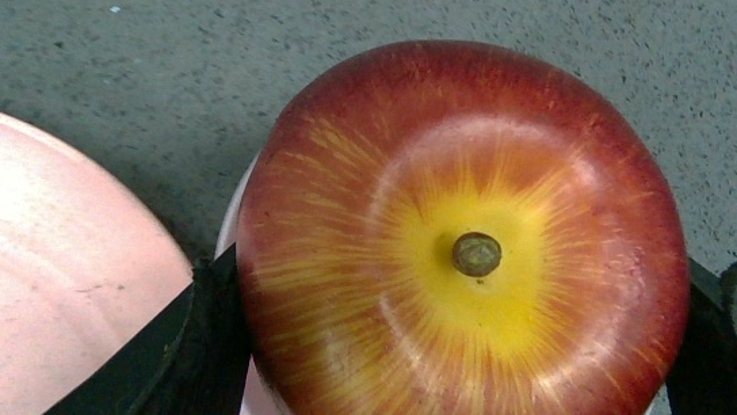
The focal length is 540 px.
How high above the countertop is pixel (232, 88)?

It's 0.000 m up.

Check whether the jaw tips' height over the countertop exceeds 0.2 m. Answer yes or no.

No

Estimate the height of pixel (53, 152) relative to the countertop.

It's 0.027 m up.

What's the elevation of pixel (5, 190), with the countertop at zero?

It's 0.015 m up.

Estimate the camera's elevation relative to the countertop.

It's 0.180 m up.

